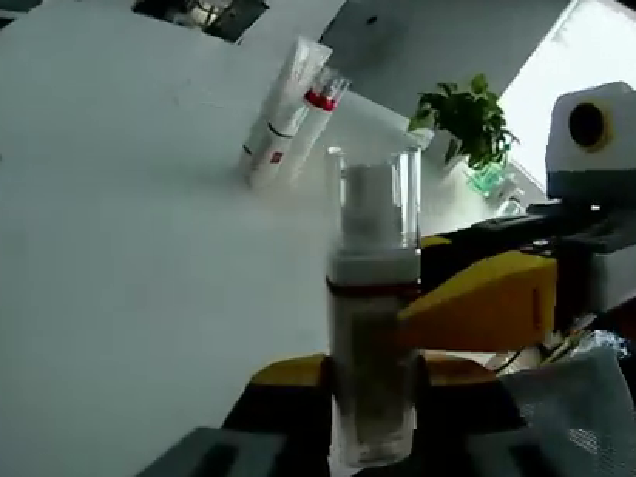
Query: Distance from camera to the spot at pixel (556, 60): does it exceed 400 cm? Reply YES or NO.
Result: NO
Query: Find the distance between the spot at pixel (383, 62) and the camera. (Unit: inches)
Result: 109.2 in
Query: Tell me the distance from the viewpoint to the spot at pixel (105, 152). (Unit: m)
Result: 0.297 m
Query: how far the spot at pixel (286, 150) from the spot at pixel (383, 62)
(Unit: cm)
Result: 295.1 cm
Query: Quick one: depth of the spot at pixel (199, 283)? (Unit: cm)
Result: 25.7 cm
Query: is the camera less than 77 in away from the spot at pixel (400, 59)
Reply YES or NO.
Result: NO
